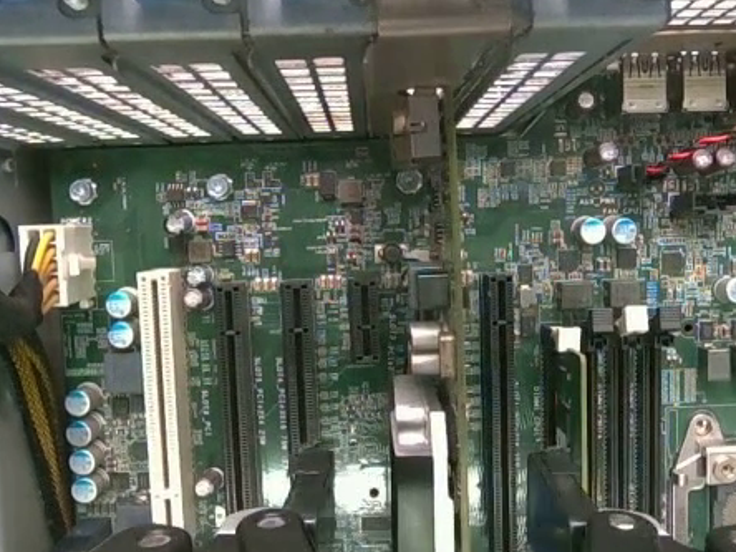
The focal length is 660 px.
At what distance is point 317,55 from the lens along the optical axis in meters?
0.106

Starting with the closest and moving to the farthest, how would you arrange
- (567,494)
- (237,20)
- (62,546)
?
1. (237,20)
2. (567,494)
3. (62,546)

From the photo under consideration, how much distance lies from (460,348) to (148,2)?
3.34 inches

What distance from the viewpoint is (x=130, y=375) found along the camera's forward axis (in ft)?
0.661

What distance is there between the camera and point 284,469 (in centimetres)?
20.7

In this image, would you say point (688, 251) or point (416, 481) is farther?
point (688, 251)

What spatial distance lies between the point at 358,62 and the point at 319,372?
118mm

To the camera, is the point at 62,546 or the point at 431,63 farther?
the point at 62,546

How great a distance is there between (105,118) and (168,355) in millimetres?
71

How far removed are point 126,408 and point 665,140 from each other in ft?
0.617

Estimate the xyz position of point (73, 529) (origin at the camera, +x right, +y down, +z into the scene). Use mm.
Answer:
(-90, 77, 202)

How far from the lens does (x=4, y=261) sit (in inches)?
7.43

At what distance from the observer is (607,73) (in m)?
0.185

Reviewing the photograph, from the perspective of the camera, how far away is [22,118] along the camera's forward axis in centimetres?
15.1

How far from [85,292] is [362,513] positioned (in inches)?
4.30

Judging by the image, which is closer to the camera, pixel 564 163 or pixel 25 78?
pixel 25 78

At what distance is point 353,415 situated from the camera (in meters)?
0.207

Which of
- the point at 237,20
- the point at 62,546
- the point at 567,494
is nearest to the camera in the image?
the point at 237,20

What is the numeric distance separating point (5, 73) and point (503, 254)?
0.464 ft

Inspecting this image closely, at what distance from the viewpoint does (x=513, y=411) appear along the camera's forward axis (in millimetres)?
203

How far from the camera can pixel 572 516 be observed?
0.356 ft

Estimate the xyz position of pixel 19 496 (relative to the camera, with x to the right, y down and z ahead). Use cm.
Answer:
(-10.1, 6.4, 19.2)

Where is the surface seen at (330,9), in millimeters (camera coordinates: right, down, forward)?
(-5, -38, 93)
